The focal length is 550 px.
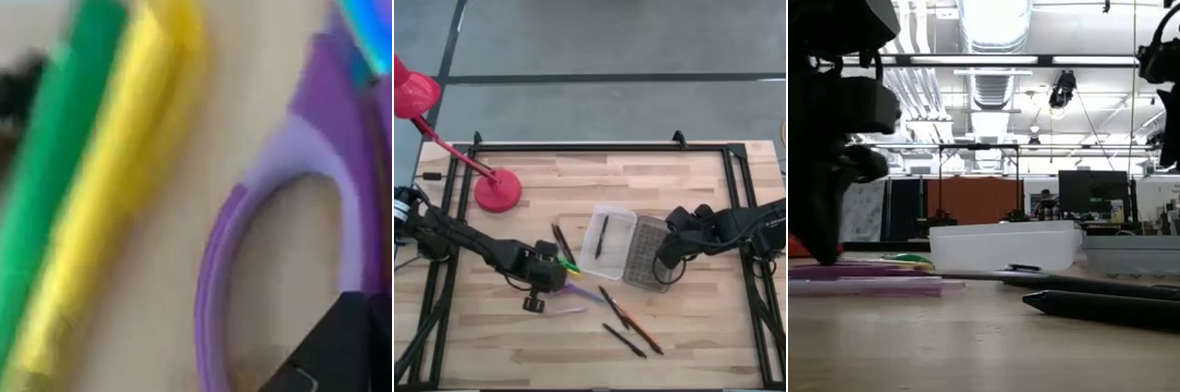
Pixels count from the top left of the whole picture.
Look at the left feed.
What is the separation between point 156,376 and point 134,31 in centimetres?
7.7

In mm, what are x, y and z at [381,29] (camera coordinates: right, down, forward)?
(39, -36, 113)

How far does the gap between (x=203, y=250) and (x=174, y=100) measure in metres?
0.034

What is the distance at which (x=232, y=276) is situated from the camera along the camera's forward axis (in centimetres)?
12.6

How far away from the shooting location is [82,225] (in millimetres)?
124

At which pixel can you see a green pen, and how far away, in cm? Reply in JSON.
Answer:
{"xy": [43, 234], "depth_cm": 12.8}

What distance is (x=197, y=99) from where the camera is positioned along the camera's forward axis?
0.422ft

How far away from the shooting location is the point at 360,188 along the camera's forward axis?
11.1cm

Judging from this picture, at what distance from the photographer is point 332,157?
114 mm

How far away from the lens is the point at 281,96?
0.407 ft

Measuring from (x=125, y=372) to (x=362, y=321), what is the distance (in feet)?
0.218

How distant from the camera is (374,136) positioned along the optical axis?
0.113 meters

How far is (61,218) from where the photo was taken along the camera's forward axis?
0.416 feet

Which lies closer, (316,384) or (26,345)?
(316,384)

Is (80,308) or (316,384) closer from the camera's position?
(316,384)

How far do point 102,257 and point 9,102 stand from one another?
40mm

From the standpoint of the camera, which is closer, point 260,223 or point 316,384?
point 316,384

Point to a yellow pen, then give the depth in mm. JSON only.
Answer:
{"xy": [102, 234], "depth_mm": 125}

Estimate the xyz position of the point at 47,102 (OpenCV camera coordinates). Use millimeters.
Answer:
(-30, -20, 125)
